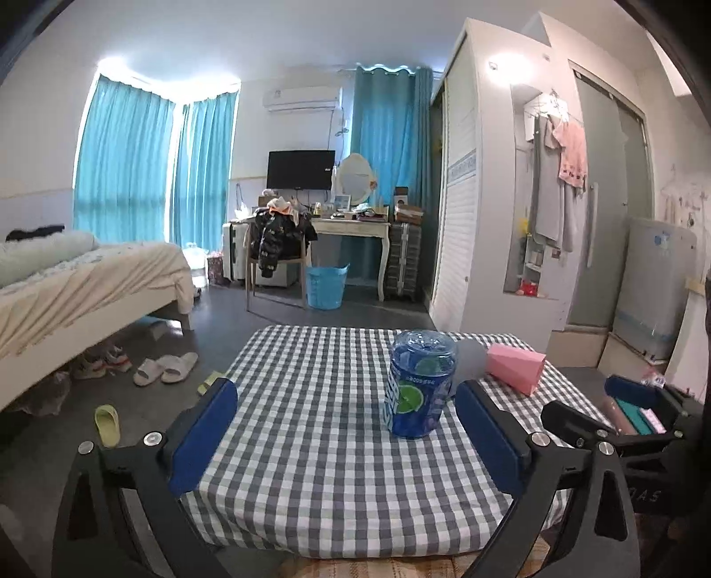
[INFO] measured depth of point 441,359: 251 mm
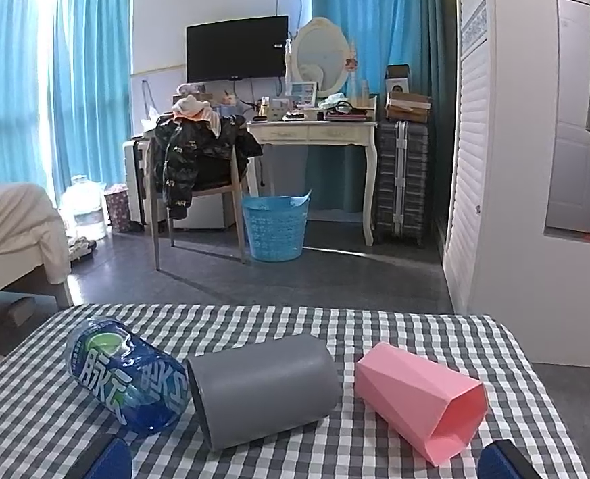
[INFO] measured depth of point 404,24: 2408 mm
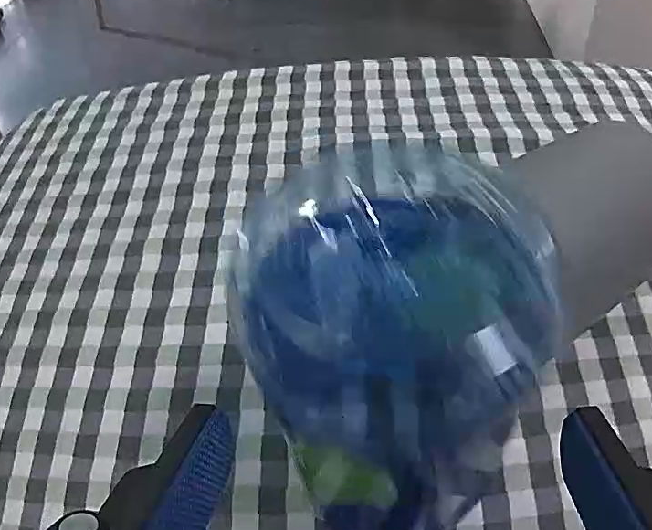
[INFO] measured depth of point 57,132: 344 mm
